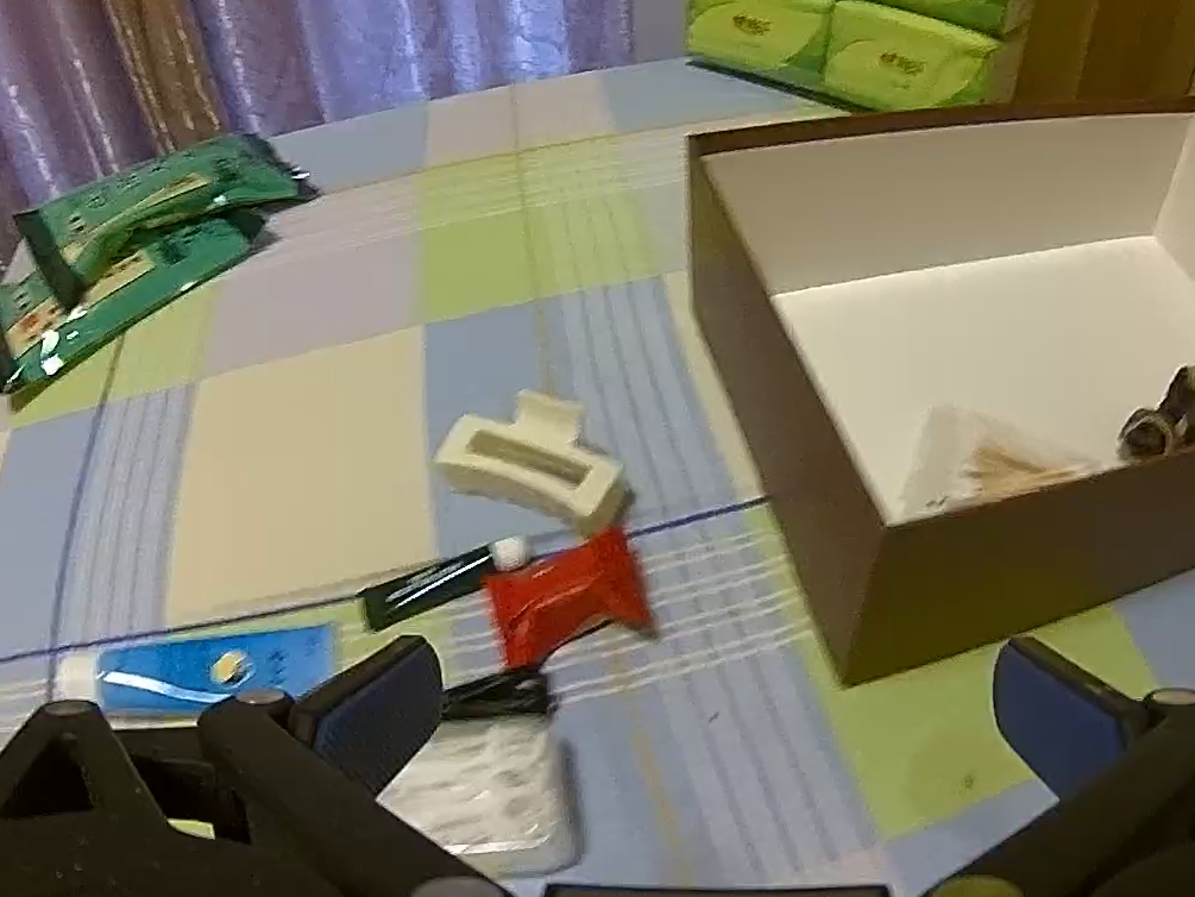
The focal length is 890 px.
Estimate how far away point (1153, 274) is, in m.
0.54
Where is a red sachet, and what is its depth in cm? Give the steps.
Position in the image: (570, 597)
Endpoints: (493, 624), (643, 575)
Span in the image = √((643 − 493)² + (624 − 575)²) = 158 px
Actual span ≈ 6.8 cm
Distance = focal length × actual span / span in the image = 890 × 6.8 / 158 = 38.3 cm
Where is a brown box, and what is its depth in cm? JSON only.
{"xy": [1069, 556], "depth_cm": 32.6}
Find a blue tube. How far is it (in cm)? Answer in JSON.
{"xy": [213, 669], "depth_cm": 34.3}
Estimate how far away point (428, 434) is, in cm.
44.8
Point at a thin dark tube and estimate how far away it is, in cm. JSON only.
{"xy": [439, 585], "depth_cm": 38.5}
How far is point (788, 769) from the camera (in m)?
0.34
